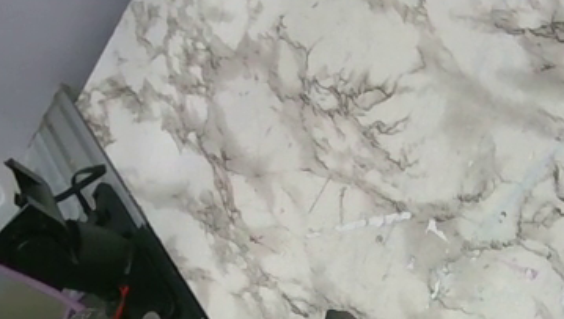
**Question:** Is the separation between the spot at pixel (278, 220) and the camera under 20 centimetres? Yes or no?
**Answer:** No

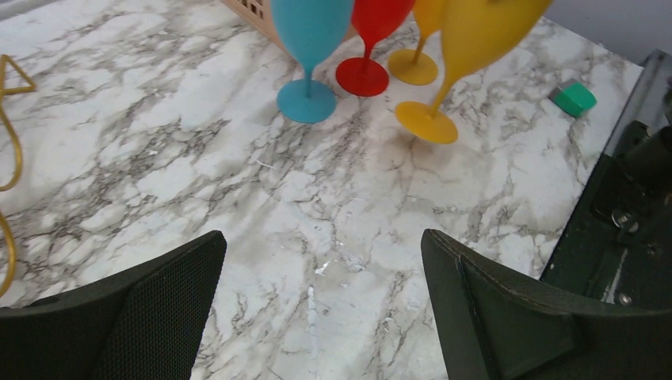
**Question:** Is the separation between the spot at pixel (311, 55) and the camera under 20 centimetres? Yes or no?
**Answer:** No

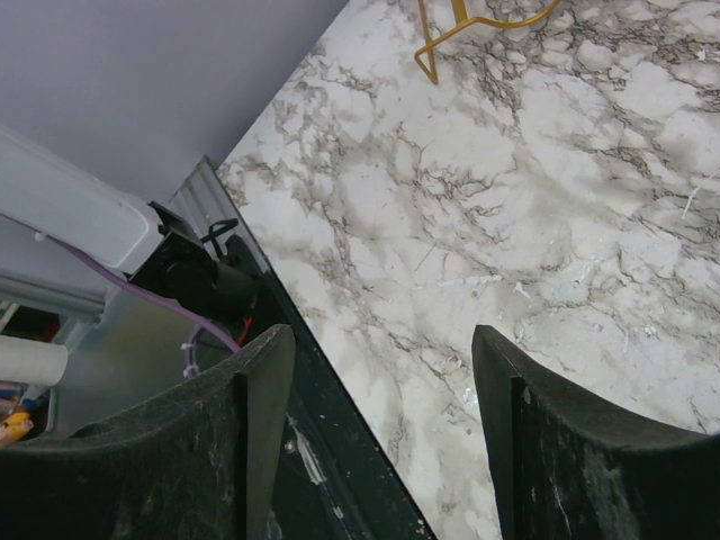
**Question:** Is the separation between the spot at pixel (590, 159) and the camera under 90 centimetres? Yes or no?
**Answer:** Yes

